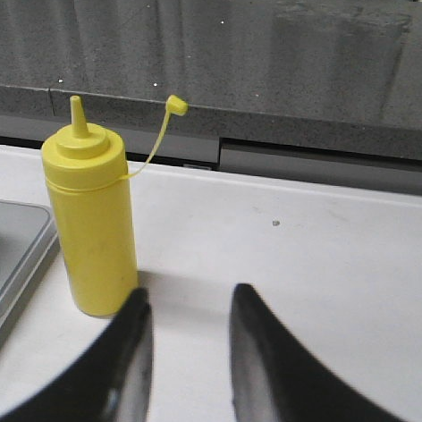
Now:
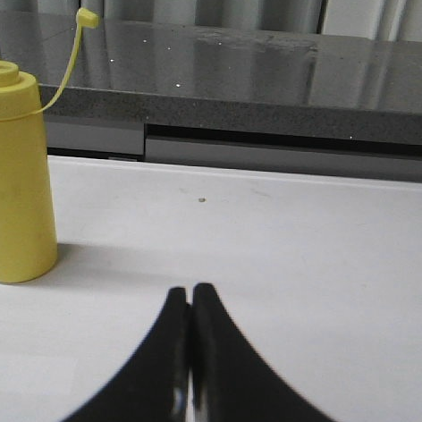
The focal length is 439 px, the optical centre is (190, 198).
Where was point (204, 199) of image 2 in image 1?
[278, 222]
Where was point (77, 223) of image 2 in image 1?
[154, 246]
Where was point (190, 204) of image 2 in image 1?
[265, 228]
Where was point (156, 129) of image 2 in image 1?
[232, 141]
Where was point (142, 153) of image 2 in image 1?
[217, 162]
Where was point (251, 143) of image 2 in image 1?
[331, 155]
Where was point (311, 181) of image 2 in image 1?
[394, 202]
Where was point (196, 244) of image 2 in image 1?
[269, 279]
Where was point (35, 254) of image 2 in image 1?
[119, 295]
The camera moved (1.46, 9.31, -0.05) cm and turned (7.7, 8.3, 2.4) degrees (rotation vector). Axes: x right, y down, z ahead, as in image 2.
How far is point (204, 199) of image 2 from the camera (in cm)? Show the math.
In image 1: (278, 222)
Lens distortion: small
Without the rotation = (278, 222) rotated by (-7.7, -8.3, -2.4) degrees = (216, 279)
Disparity in y = 279 - 199 = 80 px
Pixels from centre = 279 - 198 = 81 px
Depth = (focal length * move down - pixels from centre * move ahead) / disparity = (439 * 9.31 - 81 * (-0.05)) / 80 = (4087.09 - (-4.05)) / 80 = 4091.14 / 80 = 51.1 cm
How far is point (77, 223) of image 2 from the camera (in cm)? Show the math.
In image 1: (154, 246)
Lens distortion: small
Without the rotation = (154, 246) rotated by (-7.7, -8.3, -2.4) degrees = (90, 312)
Disparity in y = 312 - 223 = 89 px
Pixels from centre = 312 - 198 = 114 px
Depth = (focal length * move down - pixels from centre * move ahead) / disparity = (439 * 9.31 - 114 * (-0.05)) / 89 = (4087.09 - (-5.7)) / 89 = 4092.79 / 89 = 46.0 cm
